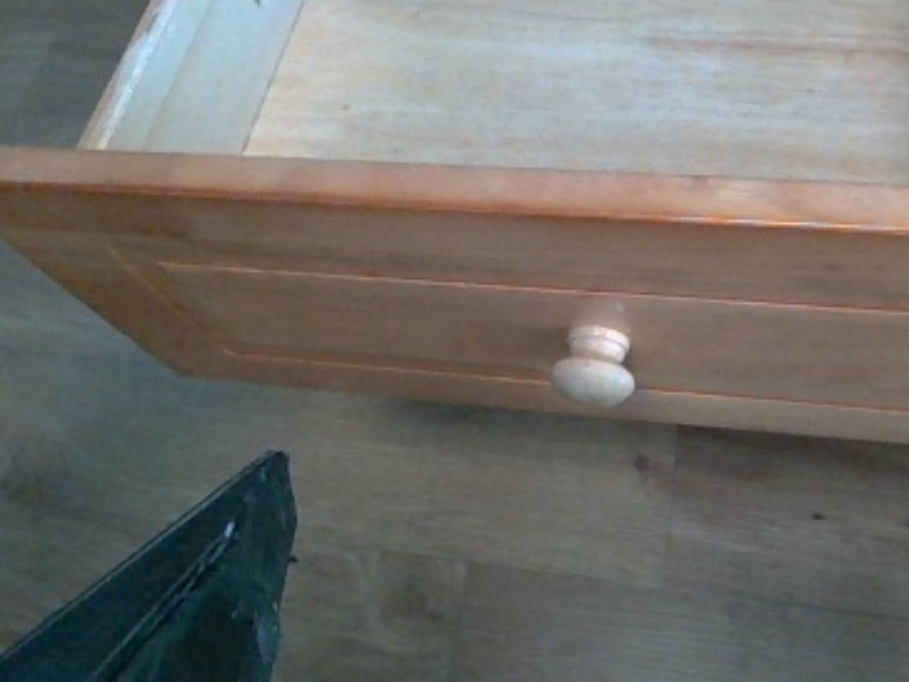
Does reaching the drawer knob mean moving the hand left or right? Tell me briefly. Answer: Left, as far as I can tell.
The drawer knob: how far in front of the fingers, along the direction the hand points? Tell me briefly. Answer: 0.153 metres more.
